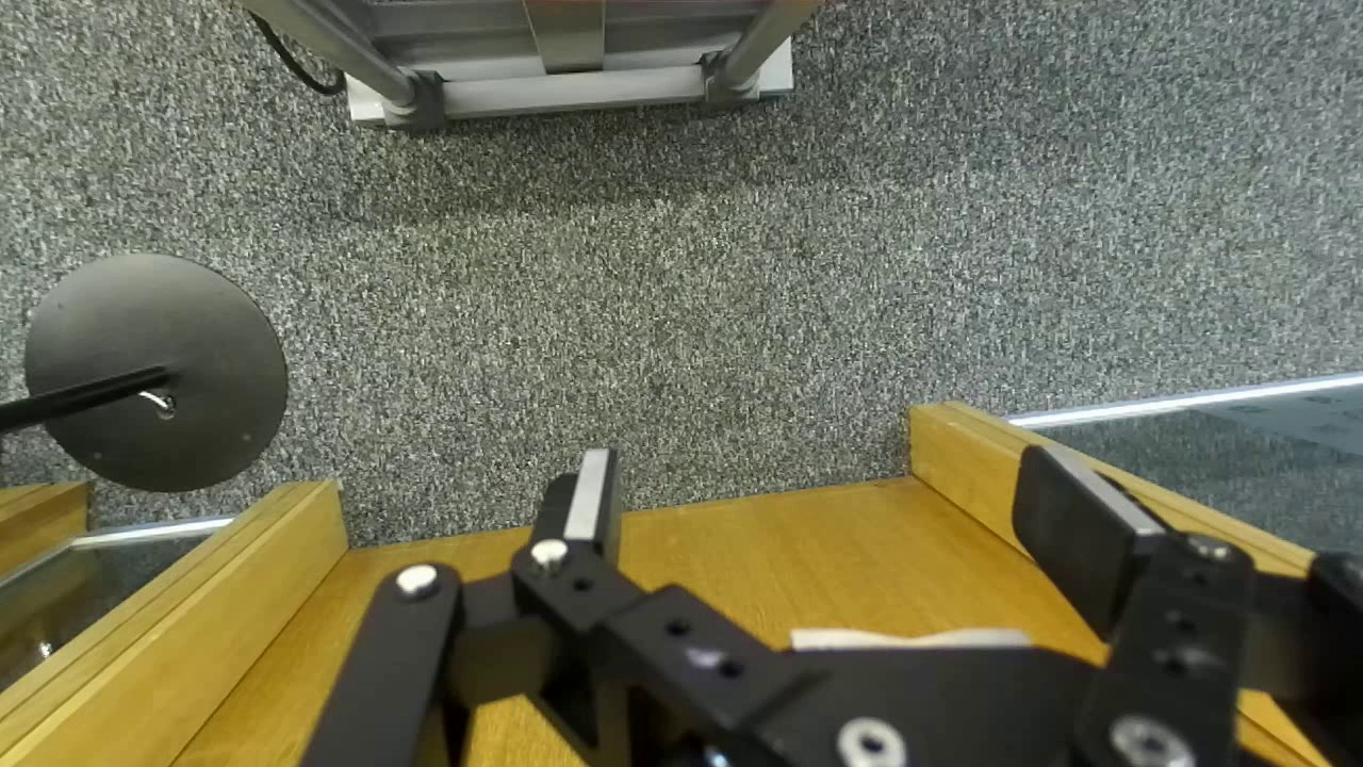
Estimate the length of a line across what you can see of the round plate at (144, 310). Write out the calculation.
Physical size ≈ 34.7 cm
Opposite edges: (156, 256), (156, 490)
Apparent size = 490 − 256 = 234 px
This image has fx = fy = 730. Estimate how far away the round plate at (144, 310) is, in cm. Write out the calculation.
Depth = focal length × physical size ÷ apparent size = 730 × 34.7 ÷ 234 = 108.3 cm
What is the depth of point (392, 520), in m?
1.143
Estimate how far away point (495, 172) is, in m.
1.064
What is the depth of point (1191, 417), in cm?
121.8
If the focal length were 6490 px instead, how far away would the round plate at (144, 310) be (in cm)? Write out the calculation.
Depth = focal length × physical size ÷ apparent size = 6490 × 34.7 ÷ 234 = 962.4 cm
